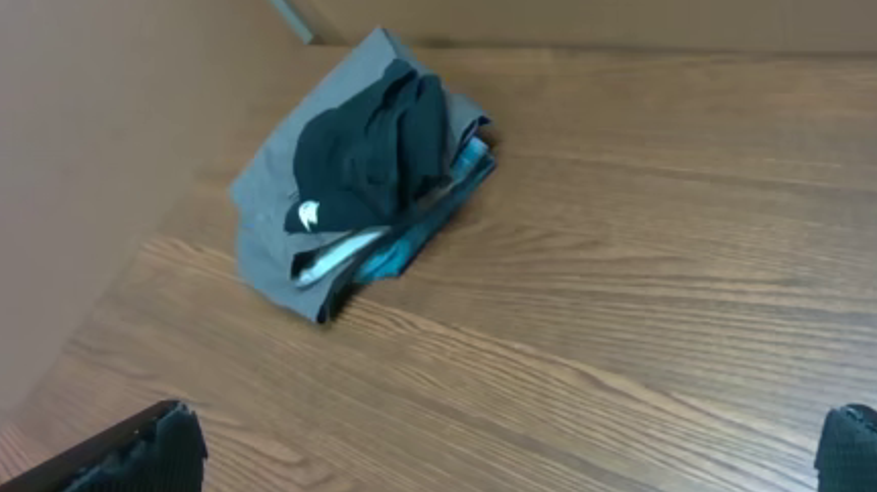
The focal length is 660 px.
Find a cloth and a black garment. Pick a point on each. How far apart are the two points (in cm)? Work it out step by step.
Cloth: pixel (273, 251), depth ≈ 69.0 cm
Black garment: pixel (373, 145), depth ≈ 65.7 cm
Gap in the image plane ≈ 15.5 cm
Depth gap = 69.0 - 65.7 = 3.3 cm
Total distance = √(gap in the image plane² + depth gap²) = √(15.5² + 3.3²) = 15.8 cm
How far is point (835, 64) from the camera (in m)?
0.645
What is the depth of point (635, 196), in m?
0.646
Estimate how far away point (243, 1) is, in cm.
101.1
